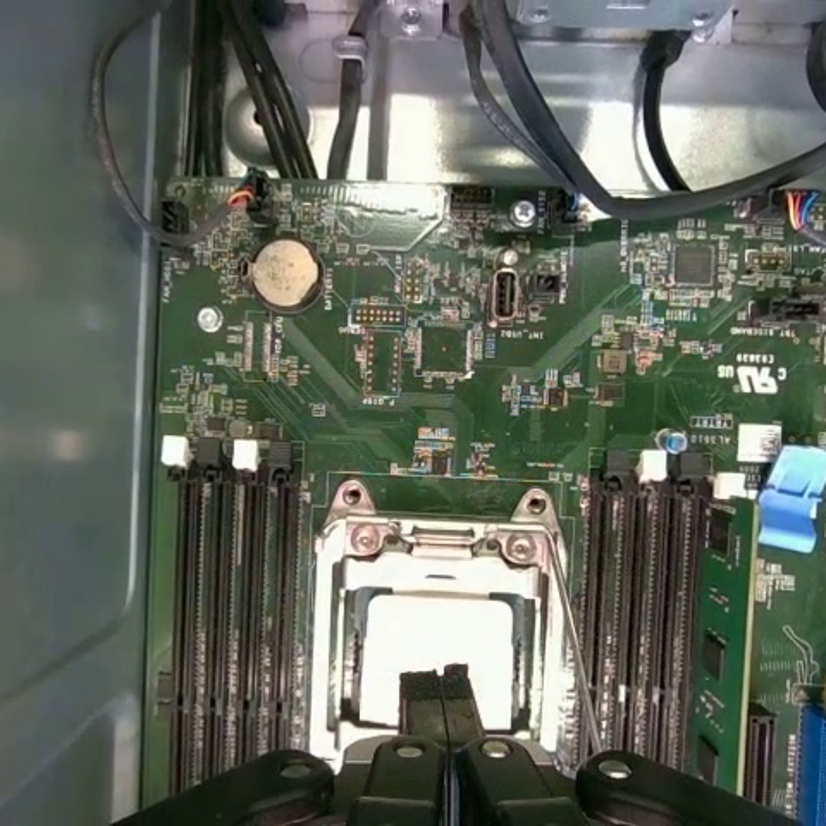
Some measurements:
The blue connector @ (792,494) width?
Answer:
Maybe 1.6 centimeters.
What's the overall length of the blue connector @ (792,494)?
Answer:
Maybe 3.0 centimeters.
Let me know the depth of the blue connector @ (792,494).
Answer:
20.0 centimeters.
